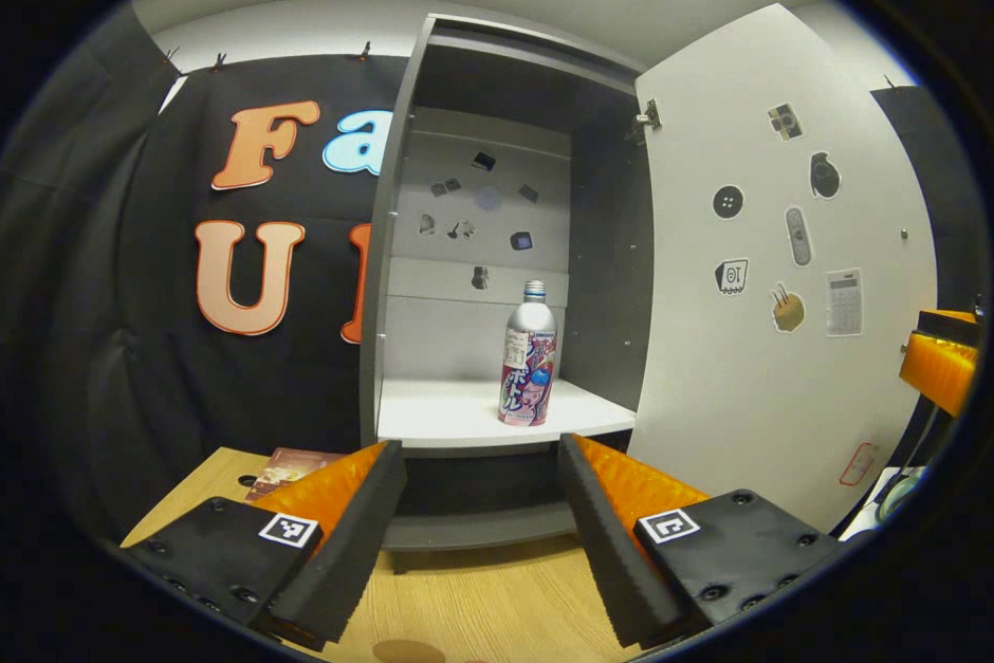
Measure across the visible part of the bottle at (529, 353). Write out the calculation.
Real size: about 6.4 cm
Opposite edges: (504, 351), (556, 356)
Size in pixels = sqrt((556 - 504)^2 + (356 - 351)^2) = 52 px
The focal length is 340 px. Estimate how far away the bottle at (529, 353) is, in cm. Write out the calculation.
Depth = focal length * real size / size in pixels = 340 * 6.4 / 52 = 41.8 cm
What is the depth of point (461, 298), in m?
0.621
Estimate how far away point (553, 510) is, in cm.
42.1
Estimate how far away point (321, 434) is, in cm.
69.5
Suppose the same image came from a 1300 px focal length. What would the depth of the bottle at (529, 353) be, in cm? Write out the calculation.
Depth = focal length * real size / size in pixels = 1300 * 6.4 / 52 = 160.0 cm
